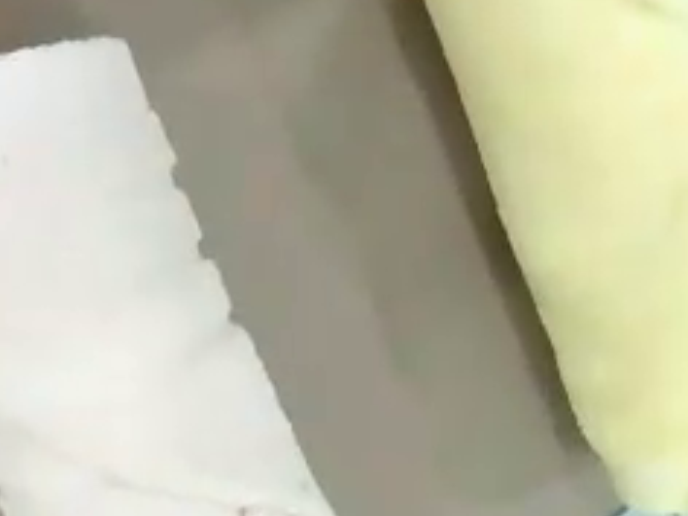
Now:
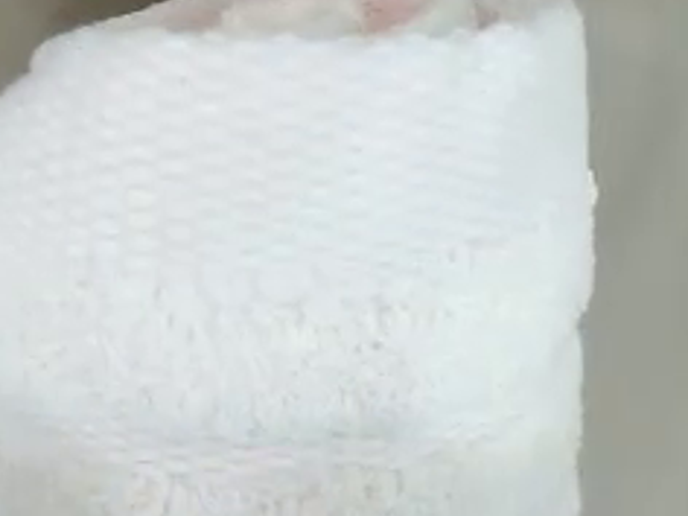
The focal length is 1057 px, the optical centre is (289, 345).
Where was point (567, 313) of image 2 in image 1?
[143, 159]
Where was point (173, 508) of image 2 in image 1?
out of view
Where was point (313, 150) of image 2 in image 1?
[2, 103]
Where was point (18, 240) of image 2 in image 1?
out of view
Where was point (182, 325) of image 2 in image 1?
out of view
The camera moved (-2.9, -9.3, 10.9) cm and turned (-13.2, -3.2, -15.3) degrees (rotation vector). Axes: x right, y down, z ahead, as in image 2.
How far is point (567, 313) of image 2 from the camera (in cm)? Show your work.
Same point in image 1: (143, 159)
Lens distortion: small
Without the rotation = (143, 159) rotated by (13.2, 3.2, 15.3) degrees = (286, -130)
Disparity in y = -130 - 313 = -443 px
Pixels from centre = -130 - 345 = -475 px
Depth = (focal length * move down - pixels from centre * move ahead) / disparity = (1057 * (-9.3) - (-475) * 10.9) / (-443) = (-9830.1 - (-5177.5)) / (-443) = -4652.6 / (-443) = 10.5 cm
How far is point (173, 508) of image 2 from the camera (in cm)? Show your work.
Same point in image 1: out of view, so can't triangulate
Depth by eye ≈ 9.7 cm
